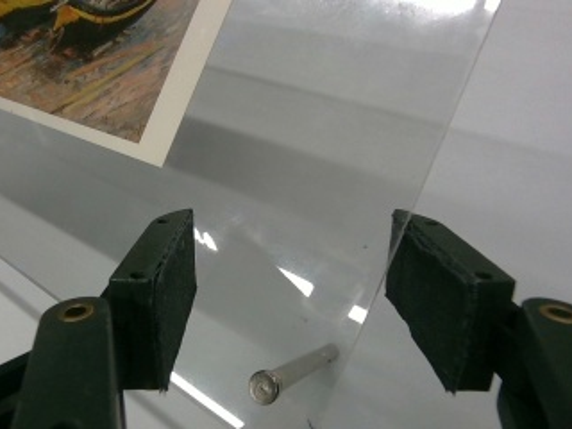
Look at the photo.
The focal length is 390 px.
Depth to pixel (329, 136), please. Close to 0.228 meters.
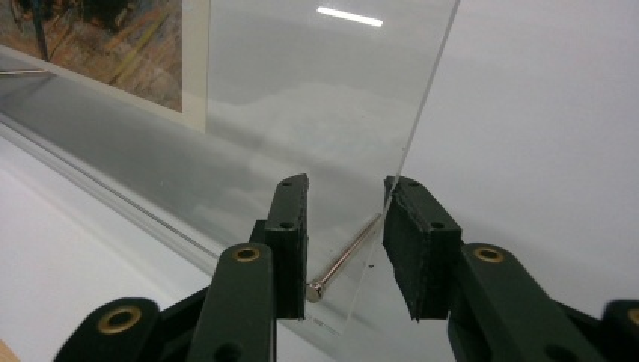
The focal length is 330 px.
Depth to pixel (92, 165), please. Close to 0.217 meters.
